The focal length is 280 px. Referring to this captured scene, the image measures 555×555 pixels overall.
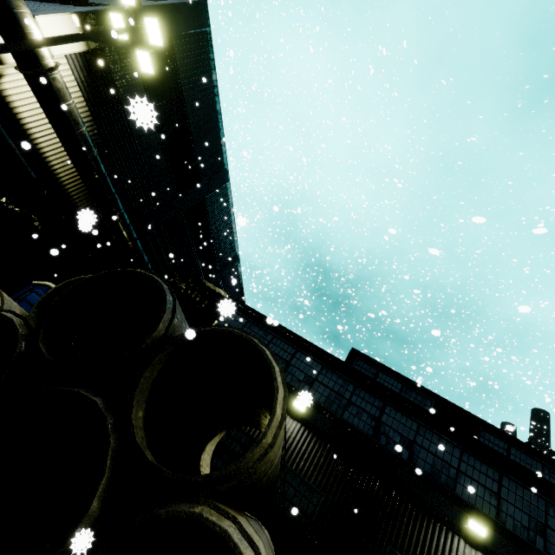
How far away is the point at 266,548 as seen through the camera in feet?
12.3

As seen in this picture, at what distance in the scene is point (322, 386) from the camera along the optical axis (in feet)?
35.7

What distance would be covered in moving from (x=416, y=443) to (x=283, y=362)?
545cm

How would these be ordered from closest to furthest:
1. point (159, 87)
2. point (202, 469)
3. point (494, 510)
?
point (202, 469) < point (494, 510) < point (159, 87)

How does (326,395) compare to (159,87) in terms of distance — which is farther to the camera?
(159,87)

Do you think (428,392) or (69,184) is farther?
(428,392)

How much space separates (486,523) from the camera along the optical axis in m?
8.16

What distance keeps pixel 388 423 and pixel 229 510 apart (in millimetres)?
8640

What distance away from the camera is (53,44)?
7.75 metres

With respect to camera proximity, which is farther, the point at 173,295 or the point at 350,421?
the point at 350,421

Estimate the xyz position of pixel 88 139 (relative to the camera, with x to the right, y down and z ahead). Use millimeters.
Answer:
(-6792, -4980, 9992)

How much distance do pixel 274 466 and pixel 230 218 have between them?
62.6 feet

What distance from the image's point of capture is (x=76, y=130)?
952 cm

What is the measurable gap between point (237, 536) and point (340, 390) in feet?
28.9

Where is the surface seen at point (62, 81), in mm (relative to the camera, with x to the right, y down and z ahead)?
(-6789, -6188, 8742)

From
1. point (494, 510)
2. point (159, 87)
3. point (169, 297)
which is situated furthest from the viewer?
point (159, 87)

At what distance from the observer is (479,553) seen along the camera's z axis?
25.4 feet

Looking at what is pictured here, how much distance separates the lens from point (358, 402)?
1049 cm

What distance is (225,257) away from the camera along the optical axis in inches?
921

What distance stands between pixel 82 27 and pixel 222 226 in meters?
12.8

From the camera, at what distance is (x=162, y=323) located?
4191 mm

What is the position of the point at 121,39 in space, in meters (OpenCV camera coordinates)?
(-5.92, -9.06, 10.56)

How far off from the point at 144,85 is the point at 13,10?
5.16m
